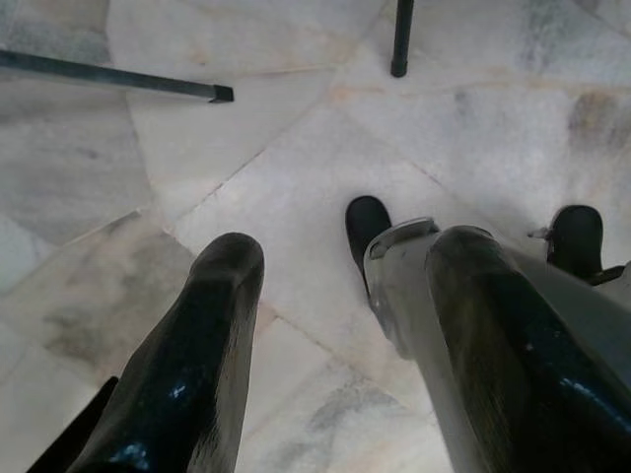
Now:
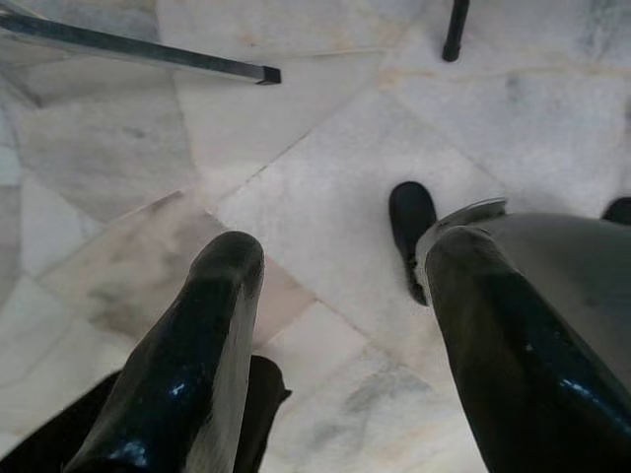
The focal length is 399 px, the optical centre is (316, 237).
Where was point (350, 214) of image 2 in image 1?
[308, 229]
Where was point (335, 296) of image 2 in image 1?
[296, 312]
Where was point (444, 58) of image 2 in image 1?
[392, 74]
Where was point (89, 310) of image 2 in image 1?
[44, 336]
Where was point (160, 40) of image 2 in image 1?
[110, 61]
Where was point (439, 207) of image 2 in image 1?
[394, 220]
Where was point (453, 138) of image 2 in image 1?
[405, 151]
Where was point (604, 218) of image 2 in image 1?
[554, 226]
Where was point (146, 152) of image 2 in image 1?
[100, 173]
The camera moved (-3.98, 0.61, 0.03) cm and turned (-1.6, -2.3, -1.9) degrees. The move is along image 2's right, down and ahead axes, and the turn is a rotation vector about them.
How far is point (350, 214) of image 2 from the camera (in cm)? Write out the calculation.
Same point in image 1: (308, 229)
Lens distortion: small
Corrected for the turn = (308, 229) rotated by (1.6, 2.3, 1.9) degrees = (324, 218)
Parallax in x = 324 − 350 = -26 px
Pixels from centre = 324 − 316 = 8 px
Depth = (focal length × move right − pixels from centre × move ahead) / parallax = (399 × (-3.98) − 8 × 0.03) / (-26) = (-1588.02 − 0.24) / (-26) = -1588.26 / (-26) = 61.1 cm
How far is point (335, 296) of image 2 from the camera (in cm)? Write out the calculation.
Same point in image 1: (296, 312)
Lens distortion: small
Corrected for the turn = (296, 312) rotated by (1.6, 2.3, 1.9) degrees = (310, 300)
Parallax in x = 310 − 335 = -25 px
Pixels from centre = 310 − 316 = -6 px
Depth = (focal length × move right − pixels from centre × move ahead) / parallax = (399 × (-3.98) − (-6) × 0.03) / (-25) = (-1588.02 − (-0.18)) / (-25) = -1587.84 / (-25) = 63.5 cm
